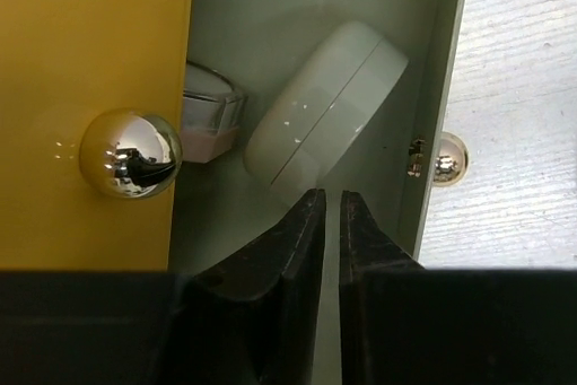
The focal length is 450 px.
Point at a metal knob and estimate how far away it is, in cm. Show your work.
Pixel: (129, 157)
Edge pixels: (130, 110), (130, 198)
Span in pixels = 198 - 110 = 88 px
Real span ≈ 2.2 cm
Depth = focal length · real span / span in pixels = 450 · 2.2 / 88 = 11.3 cm
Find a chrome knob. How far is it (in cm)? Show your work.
Pixel: (451, 164)
Edge pixels: (446, 185), (457, 138)
Span in pixels = √((457 - 446)² + (185 - 138)²) = 48 px
Real span ≈ 2.0 cm
Depth = focal length · real span / span in pixels = 450 · 2.0 / 48 = 18.8 cm
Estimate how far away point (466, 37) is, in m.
0.228
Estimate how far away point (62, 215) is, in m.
0.104
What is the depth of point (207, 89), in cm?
18.8
